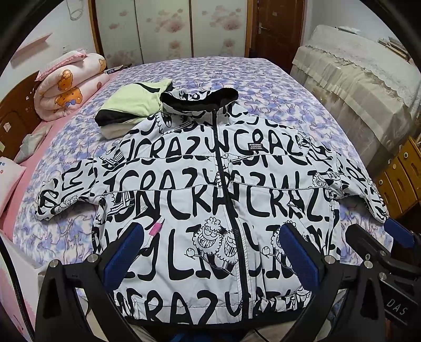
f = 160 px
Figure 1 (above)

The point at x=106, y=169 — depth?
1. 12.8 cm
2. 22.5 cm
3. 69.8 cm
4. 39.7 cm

4

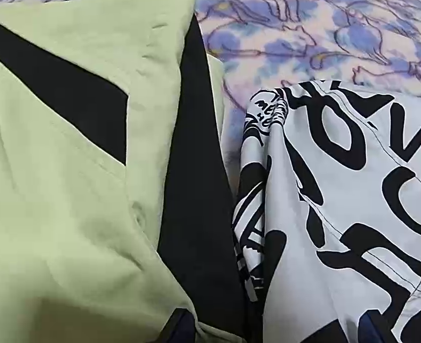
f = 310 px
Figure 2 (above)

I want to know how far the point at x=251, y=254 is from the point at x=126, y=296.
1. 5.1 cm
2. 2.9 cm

1

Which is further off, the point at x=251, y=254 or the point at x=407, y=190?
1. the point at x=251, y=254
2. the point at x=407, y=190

2

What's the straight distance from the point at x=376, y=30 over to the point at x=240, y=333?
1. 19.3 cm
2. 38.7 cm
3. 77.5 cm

2

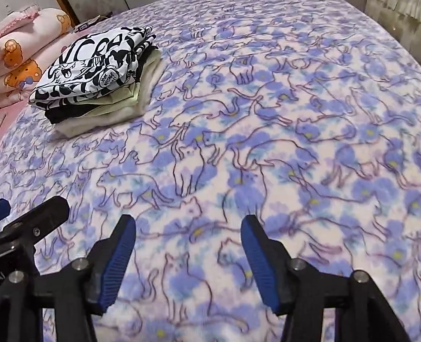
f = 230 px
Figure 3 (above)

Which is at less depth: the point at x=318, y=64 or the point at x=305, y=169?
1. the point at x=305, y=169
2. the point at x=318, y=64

1

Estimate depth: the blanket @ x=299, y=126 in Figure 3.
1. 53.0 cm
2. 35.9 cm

2

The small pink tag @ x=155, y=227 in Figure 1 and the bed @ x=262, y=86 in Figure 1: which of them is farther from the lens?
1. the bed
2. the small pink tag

1

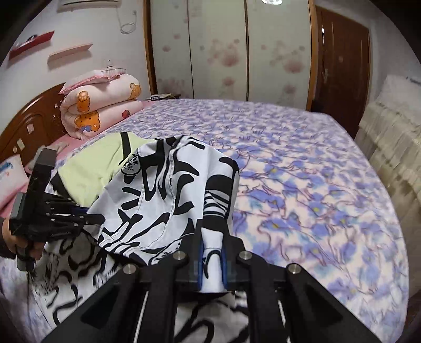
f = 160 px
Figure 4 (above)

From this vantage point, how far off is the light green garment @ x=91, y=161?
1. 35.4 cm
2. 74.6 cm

1

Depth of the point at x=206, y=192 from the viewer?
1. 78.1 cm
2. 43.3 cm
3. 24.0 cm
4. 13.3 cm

4

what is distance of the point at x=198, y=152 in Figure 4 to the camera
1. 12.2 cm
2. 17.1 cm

2

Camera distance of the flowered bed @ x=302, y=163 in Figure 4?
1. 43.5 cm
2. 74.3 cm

1

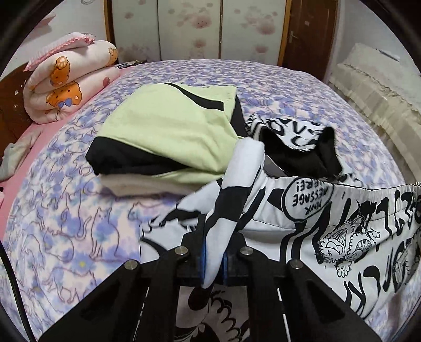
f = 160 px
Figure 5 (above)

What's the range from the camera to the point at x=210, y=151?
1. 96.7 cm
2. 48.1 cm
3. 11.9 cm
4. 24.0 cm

4

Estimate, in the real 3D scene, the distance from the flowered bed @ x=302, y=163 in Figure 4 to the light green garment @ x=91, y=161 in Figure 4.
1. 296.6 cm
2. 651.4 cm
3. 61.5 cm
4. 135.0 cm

3

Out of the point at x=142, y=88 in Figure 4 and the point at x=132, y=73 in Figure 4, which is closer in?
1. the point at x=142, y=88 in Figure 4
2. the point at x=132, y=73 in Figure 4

2

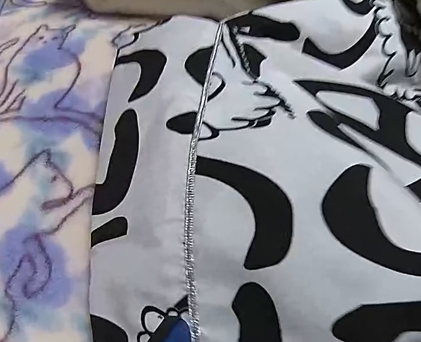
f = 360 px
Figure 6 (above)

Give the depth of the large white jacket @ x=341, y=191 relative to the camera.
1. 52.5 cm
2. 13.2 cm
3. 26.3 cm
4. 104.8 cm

2

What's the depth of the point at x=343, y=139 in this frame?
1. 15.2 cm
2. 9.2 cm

1

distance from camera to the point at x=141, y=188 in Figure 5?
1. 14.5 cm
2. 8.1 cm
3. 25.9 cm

3

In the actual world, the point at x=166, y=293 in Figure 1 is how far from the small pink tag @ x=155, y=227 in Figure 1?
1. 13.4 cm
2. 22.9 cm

1

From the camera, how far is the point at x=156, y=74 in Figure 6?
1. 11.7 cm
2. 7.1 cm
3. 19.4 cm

3

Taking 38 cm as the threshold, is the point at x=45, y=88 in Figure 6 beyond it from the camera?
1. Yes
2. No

2

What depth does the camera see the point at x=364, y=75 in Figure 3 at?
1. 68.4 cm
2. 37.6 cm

2

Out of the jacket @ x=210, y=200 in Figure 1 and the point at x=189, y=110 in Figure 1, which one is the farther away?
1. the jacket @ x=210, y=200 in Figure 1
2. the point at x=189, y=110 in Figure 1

2

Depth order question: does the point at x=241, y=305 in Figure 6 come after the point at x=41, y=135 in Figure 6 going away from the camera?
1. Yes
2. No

2

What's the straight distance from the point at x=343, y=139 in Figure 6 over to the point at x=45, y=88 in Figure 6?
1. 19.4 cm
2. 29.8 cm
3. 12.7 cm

1

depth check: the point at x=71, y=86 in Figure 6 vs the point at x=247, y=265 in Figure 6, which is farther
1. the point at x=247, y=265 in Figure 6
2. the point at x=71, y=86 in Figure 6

2

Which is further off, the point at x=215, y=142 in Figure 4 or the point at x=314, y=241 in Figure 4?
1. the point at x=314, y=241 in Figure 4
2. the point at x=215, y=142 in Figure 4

2

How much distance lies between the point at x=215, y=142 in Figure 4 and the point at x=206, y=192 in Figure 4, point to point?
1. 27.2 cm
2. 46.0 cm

2

